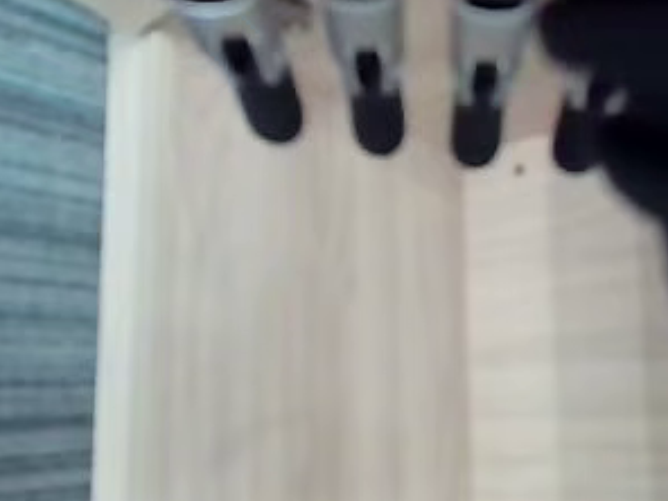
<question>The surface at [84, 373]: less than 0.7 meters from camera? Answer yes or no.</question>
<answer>Yes</answer>
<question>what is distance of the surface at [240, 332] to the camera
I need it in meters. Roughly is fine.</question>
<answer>0.52</answer>
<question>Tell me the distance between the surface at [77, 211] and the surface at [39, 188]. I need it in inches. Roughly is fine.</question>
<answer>1</answer>
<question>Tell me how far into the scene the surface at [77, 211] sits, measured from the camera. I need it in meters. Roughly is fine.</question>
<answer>0.53</answer>
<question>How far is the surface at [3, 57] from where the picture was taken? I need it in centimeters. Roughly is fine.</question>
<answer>51</answer>
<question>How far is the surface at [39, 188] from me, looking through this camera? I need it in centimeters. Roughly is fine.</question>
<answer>51</answer>
